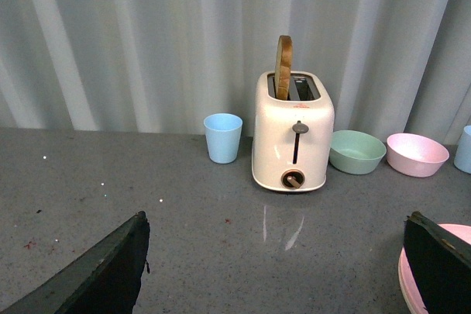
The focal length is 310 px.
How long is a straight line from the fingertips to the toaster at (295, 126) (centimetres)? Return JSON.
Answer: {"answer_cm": 38.2}
